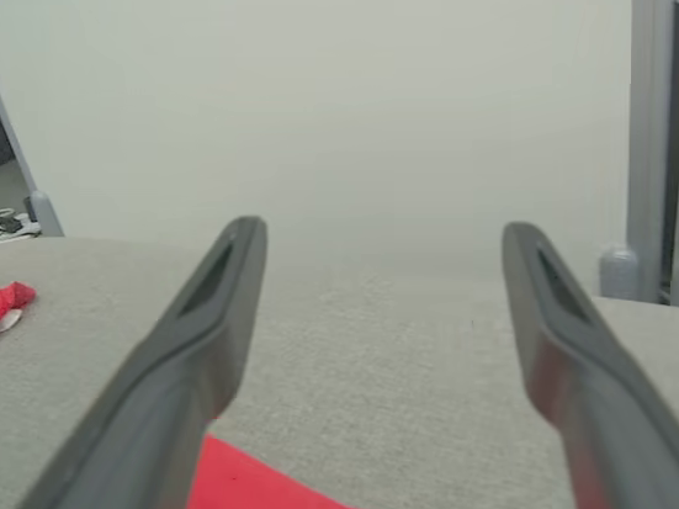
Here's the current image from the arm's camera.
the depth at the spot at pixel [110, 334], in millimeters? Answer in a sentence.
It's roughly 402 millimeters from the lens.

I need to know which is nearer the camera, the spot at pixel [258, 153] or the spot at pixel [412, 398]. Tell me briefly.
The spot at pixel [412, 398], by the look of it.

Any idea how far the spot at pixel [396, 402] is from the spot at pixel [661, 239], in millimeters? Answer in a sentence.
They're about 433 millimeters apart.

